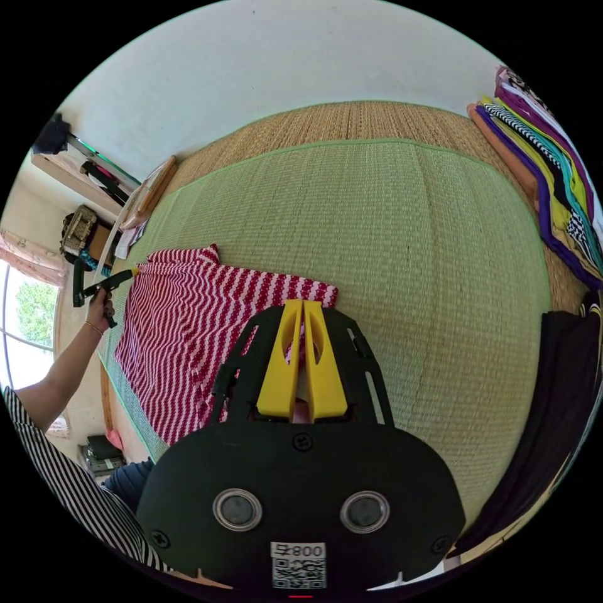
**How far from the camera would you say the point at (356, 276) is? A rough figure will do.**
15 centimetres

**what is distance of the point at (239, 323) to the camera
A rough figure will do.**
18 centimetres

**Seen from the camera, which is farther off, the point at (175, 210) or the point at (272, 379)?**
the point at (175, 210)

**What's the distance from my viewpoint to the point at (239, 315)? A rough figure will do.**
18 centimetres

**Kindly provide the distance between the point at (239, 323) and the point at (272, 379). A rough figure will do.**
12 centimetres

**How far away does the point at (345, 375) sit from the point where this was shot? A rough figure will do.**
7 centimetres

**Say the depth of the point at (348, 395). A rough figure will do.**
6 centimetres

